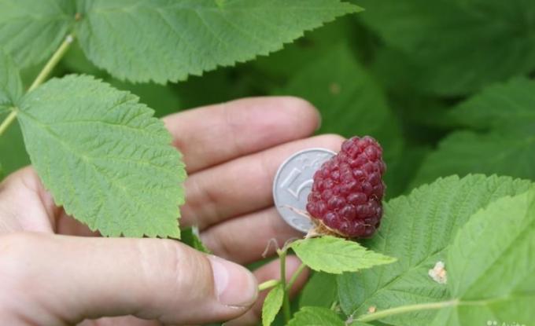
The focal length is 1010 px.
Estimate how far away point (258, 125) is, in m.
0.333
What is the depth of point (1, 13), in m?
0.318
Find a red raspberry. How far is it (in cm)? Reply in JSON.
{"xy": [349, 190], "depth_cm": 27.3}
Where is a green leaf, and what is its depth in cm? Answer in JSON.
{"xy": [104, 157], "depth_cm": 28.4}
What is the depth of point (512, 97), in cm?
35.2
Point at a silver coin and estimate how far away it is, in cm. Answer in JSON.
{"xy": [297, 185], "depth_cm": 31.5}
